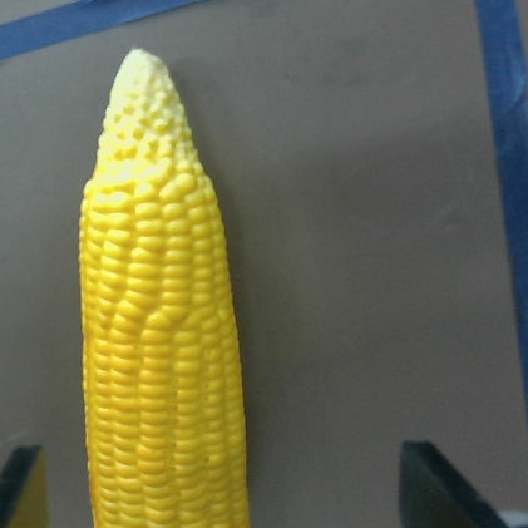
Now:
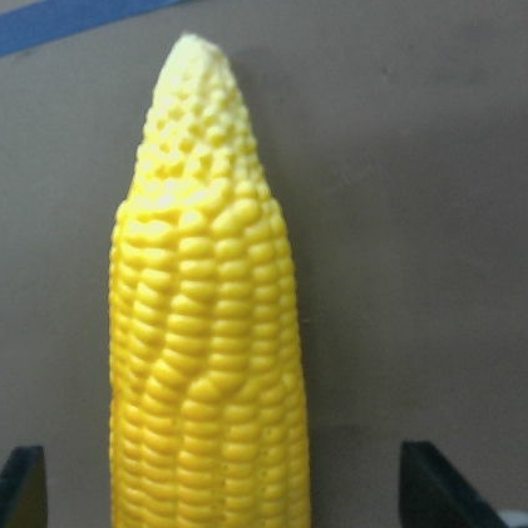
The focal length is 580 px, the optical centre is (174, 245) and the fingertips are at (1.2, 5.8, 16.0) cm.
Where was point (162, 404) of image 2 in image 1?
[126, 334]
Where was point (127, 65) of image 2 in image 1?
[86, 73]
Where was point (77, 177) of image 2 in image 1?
[45, 166]
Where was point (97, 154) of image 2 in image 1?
[62, 147]
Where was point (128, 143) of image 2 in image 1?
[88, 138]
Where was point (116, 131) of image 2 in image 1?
[77, 127]
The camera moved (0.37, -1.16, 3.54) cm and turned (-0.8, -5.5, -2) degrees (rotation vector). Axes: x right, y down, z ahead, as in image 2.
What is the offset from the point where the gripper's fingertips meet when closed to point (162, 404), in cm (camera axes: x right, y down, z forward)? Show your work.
Match in image 1: (126, 334)
Lens distortion: small
Corrected for the turn = (126, 334) rotated by (0.8, 5.5, 2) degrees = (179, 325)
Shift in y = 325 - 404 = -79 px
Pixels from centre = 325 - 245 = 80 px
Depth = (focal length × move down - pixels from centre × move ahead) / shift = (580 × (-1.16) - 80 × 3.54) / (-79) = (-672.8 - 283.2) / (-79) = -956 / (-79) = 12.1 cm
Right of the camera = (x - centre x) × depth / focal length = (162 - 174) × 12.1 / 580 = -0.3 cm
Down from the camera = (y - centre y) × depth / focal length = (404 - 245) × 12.1 / 580 = 3.3 cm
From the fingertips = (right, down, depth) - fingertips = (-0.3, 3.3, 12.1) - (1.2, 5.8, 16.0) = (-1.5, -2.5, -3.9) cm
Is that point where the fingertips would close? no
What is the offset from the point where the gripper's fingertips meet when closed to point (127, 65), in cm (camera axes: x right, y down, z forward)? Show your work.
Match in image 1: (86, 73)
Lens distortion: small
Corrected for the turn = (86, 73) rotated by (0.8, 5.5, 2) degrees = (148, 64)
Shift in x = 148 - 127 = 21 px
Pixels from centre = 148 - 174 = -26 px
Depth = (focal length × move right - pixels from centre × move ahead) / shift = (580 × 0.37 - (-26) × 3.54) / 21 = (214.6 - (-92.04)) / 21 = 306.64 / 21 = 14.6 cm
Right of the camera = (x - centre x) × depth / focal length = (127 - 174) × 14.6 / 580 = -1.2 cm
Down from the camera = (y - centre y) × depth / focal length = (65 - 245) × 14.6 / 580 = -4.5 cm
From the fingertips = (right, down, depth) - fingertips = (-1.2, -4.5, 14.6) - (1.2, 5.8, 16.0) = (-2.4, -10.3, -1.4) cm
Is that point where the fingertips would close? no
